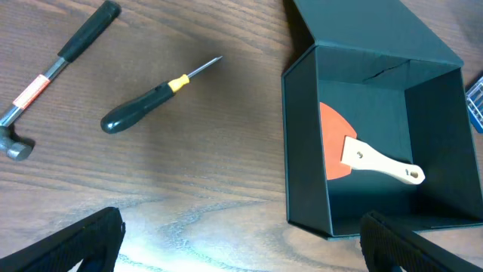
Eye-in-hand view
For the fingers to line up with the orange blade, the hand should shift 0.119 metres right.
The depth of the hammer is 0.216 metres.
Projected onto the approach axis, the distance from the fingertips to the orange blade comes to 0.210 metres.
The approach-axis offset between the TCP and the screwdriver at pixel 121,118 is 0.151 metres.
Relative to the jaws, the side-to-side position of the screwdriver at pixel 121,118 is 0.118 metres left.
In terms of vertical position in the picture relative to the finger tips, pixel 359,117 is further up.
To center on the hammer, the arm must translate left.
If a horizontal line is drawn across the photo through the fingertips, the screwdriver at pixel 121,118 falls above it.
